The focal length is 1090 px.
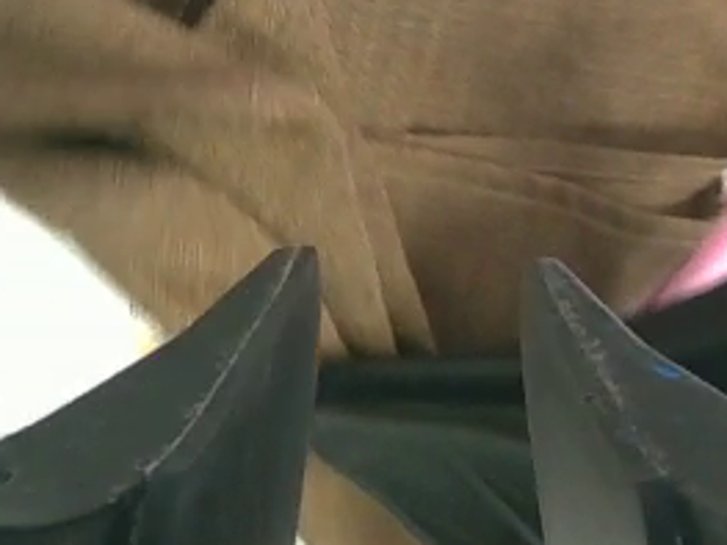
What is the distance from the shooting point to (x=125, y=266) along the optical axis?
0.21m

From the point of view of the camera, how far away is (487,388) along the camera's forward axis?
0.26 meters

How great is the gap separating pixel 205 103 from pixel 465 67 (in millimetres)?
94

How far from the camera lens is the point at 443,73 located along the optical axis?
25.9 centimetres

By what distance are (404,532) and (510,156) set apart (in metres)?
0.10

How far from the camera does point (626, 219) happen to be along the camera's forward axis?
31.7 centimetres

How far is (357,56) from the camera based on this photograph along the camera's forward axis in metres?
0.24

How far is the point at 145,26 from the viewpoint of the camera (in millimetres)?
174

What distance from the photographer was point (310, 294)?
0.475 ft

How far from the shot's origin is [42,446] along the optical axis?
0.08 metres

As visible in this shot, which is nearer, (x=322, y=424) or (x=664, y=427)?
(x=664, y=427)

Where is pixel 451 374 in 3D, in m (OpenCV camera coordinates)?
(0.021, 0.024, 0.260)

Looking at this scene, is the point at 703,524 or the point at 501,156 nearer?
the point at 703,524

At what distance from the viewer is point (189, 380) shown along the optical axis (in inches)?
3.90

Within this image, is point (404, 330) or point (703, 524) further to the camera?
point (404, 330)

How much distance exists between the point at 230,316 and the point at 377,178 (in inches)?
5.34

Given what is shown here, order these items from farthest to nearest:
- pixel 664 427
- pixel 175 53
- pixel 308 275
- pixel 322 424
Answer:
pixel 322 424 > pixel 175 53 > pixel 308 275 > pixel 664 427

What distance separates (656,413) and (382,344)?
0.17m

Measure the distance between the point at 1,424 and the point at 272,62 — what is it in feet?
0.30

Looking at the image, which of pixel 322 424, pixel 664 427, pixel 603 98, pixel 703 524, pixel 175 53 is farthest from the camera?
pixel 603 98

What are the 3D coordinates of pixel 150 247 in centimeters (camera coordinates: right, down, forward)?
(-3.9, -0.5, 20.4)

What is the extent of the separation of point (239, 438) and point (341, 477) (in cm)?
18.8

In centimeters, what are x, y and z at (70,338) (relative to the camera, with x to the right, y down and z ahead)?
(-5.9, 1.3, 22.8)
